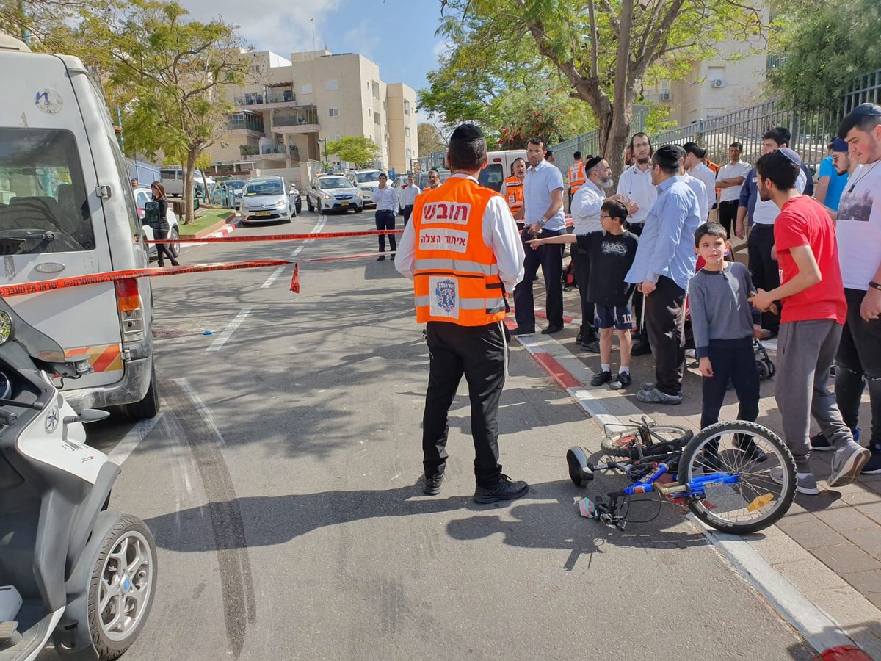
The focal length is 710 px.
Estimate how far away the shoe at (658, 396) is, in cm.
568.8
